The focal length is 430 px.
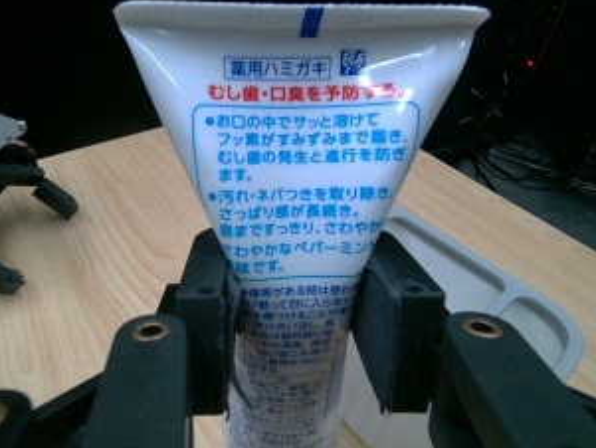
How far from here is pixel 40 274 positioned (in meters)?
0.342

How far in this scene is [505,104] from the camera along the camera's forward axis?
1.910m

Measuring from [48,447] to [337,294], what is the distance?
5.6 cm

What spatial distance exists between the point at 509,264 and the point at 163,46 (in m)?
0.408

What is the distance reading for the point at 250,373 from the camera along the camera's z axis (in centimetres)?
9.4

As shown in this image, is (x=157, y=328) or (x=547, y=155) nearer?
(x=157, y=328)

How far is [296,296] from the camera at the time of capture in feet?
0.282

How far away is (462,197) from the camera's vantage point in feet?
1.592

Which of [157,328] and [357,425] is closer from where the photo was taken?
[157,328]

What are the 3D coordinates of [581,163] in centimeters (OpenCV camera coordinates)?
(107.4, -23.0, 174.5)

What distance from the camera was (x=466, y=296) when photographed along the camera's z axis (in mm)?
240

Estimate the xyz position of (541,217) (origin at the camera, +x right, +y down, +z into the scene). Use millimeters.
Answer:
(871, -24, 1633)

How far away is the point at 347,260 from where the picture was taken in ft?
0.279

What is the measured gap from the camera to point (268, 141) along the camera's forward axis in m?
0.076

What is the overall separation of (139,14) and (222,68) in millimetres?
15

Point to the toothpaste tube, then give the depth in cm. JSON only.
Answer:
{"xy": [303, 189], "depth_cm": 7.9}

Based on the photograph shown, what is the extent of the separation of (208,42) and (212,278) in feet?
0.131

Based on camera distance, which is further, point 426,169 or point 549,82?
point 549,82
